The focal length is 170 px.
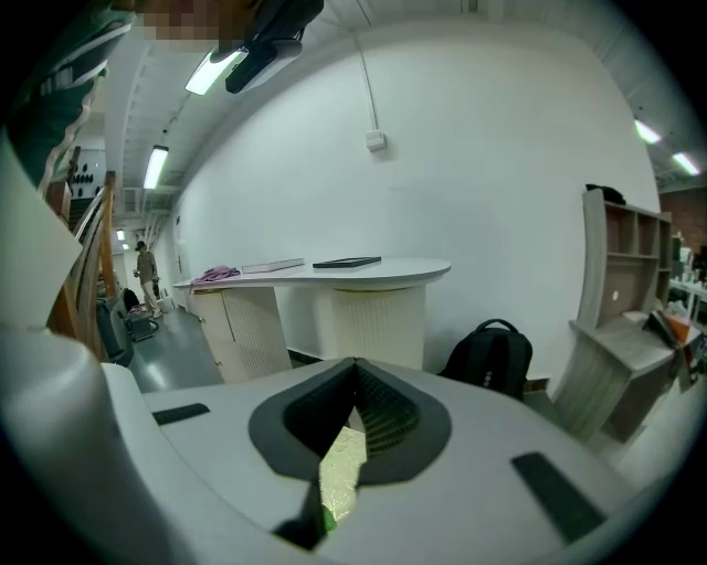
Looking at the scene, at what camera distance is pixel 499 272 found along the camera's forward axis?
22.19 inches

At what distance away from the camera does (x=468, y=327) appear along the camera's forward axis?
653 mm

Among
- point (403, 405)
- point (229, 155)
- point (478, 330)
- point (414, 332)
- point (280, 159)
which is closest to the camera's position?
point (403, 405)

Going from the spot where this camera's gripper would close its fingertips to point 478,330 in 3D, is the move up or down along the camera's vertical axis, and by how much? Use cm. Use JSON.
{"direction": "down", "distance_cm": 13.1}

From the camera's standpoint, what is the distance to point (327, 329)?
3.257 feet

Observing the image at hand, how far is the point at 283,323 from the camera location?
3.807 feet

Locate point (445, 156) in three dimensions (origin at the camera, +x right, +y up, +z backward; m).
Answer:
(0.379, 0.531, -0.556)

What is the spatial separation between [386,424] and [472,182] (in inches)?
32.04

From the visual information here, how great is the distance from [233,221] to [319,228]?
95.1 cm

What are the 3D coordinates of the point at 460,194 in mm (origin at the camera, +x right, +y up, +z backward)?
(427, 356, -574)

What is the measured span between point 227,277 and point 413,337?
64.3cm

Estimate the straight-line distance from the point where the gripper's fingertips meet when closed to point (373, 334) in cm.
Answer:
28.7

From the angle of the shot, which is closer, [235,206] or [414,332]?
[414,332]

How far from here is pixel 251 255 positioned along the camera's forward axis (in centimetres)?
116.4

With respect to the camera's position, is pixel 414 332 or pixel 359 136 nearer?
pixel 414 332

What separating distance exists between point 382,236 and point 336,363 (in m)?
0.707

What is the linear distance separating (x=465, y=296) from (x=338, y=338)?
56.3 centimetres

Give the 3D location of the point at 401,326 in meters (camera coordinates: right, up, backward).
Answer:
(0.106, -0.105, -0.374)

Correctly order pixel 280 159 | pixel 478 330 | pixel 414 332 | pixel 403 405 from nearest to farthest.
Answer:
pixel 403 405, pixel 414 332, pixel 478 330, pixel 280 159

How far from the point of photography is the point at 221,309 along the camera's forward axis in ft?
1.816

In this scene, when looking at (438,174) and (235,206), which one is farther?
(235,206)

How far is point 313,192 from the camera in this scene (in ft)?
2.767

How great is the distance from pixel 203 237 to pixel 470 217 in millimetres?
2477

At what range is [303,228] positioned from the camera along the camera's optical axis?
3.001ft

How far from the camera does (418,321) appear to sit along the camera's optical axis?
1.303 feet

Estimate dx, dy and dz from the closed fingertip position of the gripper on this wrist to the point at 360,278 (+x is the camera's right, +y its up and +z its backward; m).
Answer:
(0.015, 0.057, -0.169)

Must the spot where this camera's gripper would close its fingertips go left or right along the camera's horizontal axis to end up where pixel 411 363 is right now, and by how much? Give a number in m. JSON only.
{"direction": "right", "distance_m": 0.156}
